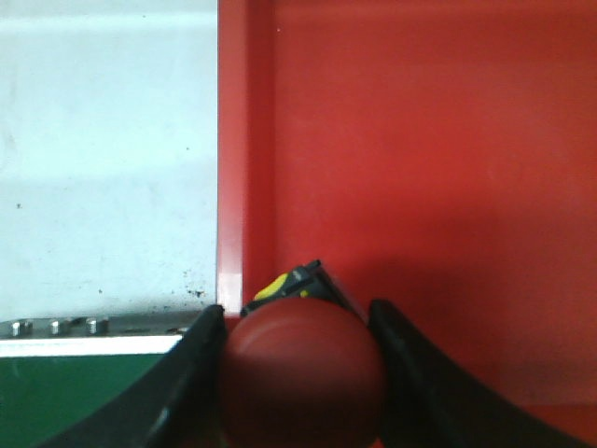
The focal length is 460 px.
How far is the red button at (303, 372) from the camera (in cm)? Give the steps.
Real span ≈ 3.2 cm
Endpoints: (221, 372), (383, 372)
Span in pixels = 383 - 221 = 162 px
Depth = focal length * real span / span in pixels = 460 * 3.2 / 162 = 9.1 cm
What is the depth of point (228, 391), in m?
0.089
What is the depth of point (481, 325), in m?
0.218
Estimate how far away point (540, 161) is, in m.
0.228
